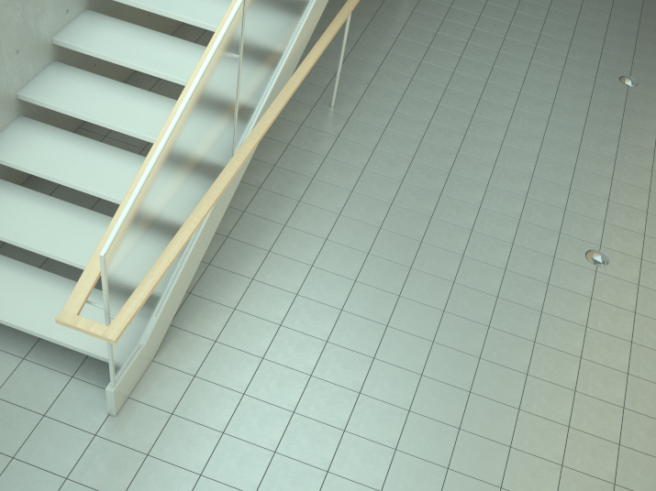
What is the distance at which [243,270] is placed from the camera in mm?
5454

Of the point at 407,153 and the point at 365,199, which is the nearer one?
the point at 365,199

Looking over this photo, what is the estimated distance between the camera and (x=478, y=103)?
25.1ft

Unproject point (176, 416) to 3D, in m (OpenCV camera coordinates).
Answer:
(-0.88, 0.97, 4.40)

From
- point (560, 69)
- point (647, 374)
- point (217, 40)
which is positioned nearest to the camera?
point (217, 40)

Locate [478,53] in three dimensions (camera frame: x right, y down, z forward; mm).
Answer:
(1448, -1789, 8385)

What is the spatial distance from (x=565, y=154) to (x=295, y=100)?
237cm

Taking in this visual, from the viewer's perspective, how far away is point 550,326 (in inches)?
217

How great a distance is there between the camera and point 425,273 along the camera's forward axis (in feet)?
18.8

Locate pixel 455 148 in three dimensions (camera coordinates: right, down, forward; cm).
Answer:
(106, -77, 703)

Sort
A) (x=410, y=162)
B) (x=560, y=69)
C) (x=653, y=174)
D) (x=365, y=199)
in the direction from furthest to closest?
(x=560, y=69)
(x=653, y=174)
(x=410, y=162)
(x=365, y=199)

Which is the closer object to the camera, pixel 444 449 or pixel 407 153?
pixel 444 449

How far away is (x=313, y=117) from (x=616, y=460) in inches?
150

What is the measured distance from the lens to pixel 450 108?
24.7 ft

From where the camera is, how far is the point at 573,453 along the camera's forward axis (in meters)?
4.68

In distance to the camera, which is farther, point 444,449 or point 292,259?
point 292,259

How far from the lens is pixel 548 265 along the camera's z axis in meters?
6.04

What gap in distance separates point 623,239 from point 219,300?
3.29 metres

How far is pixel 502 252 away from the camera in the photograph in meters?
6.07

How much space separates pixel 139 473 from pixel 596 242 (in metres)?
4.05

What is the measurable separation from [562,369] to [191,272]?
252cm

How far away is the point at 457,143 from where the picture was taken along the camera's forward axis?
710cm

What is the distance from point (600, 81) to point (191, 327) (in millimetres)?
5278
